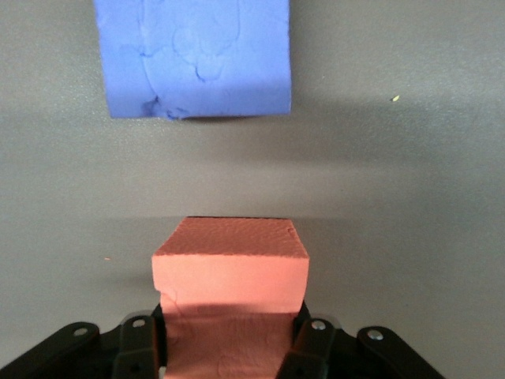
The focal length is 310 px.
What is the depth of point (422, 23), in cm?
14.8
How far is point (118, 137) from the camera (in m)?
0.164
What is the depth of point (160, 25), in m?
0.095
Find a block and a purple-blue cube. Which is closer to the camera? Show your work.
Block: at (230, 275), depth: about 11.9 cm
Purple-blue cube: at (191, 54), depth: about 9.7 cm
Compare the depths: 9.7 < 11.9
Answer: purple-blue cube
